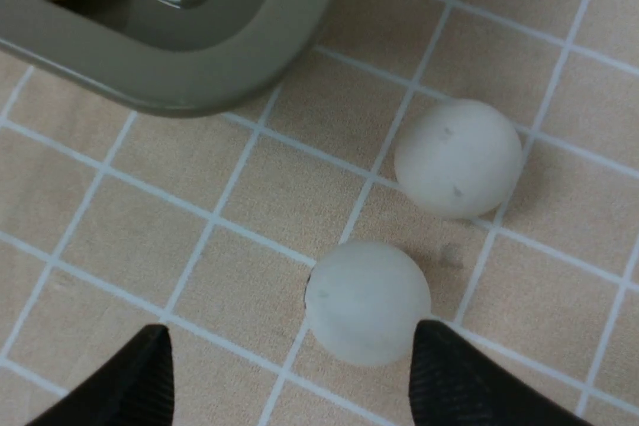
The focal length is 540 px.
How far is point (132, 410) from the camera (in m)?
0.09
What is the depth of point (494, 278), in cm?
18.9
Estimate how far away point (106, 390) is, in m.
0.09
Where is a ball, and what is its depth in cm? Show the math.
Pixel: (367, 290)
Edges: (335, 357), (394, 247)
Apparent size = √((394 - 335)² + (357 - 247)²) = 125 px
Real size ≈ 3.8 cm
Depth = focal length · real size / apparent size = 540 · 3.8 / 125 = 16.4 cm
